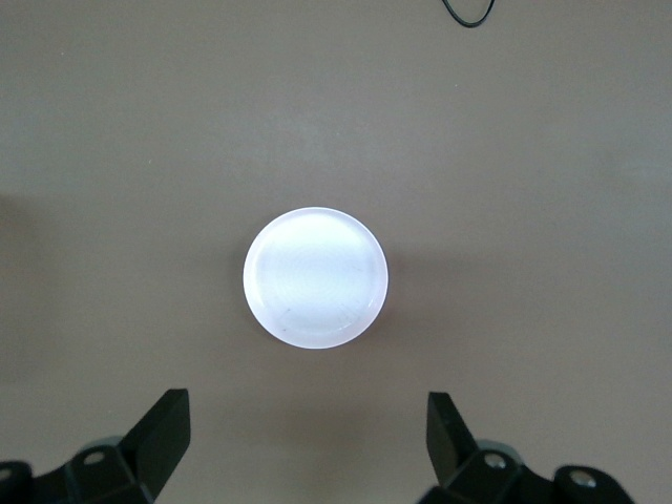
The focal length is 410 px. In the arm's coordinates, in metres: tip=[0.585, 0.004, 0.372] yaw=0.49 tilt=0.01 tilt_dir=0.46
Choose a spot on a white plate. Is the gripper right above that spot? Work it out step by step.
White plate: at (316, 267)
Spot straight below the gripper: (325, 266)
Gap right in the picture ≈ -0.011 m
Gap up in the picture ≈ -0.001 m
Picture right, in the arm's axes = (cos(yaw), sin(yaw)) = (cos(0.49), sin(0.49)) = (0.882, 0.471)
Picture up, in the arm's axes = (-sin(yaw), cos(yaw)) = (-0.471, 0.882)
Move = gap right × picture right + gap up × picture up = -0.011 × (0.882, 0.471) + (-0.001) × (-0.471, 0.882) = (-0.009, -0.006) m
Target = tip + move = (0.585, 0.004) + (-0.009, -0.006) = (0.576, -0.002) m
Length of the move = √((-0.009)² + (-0.006)²) = 0.011 m
Lined up (within 0.02 m)? 0.011 < 0.02, so yes
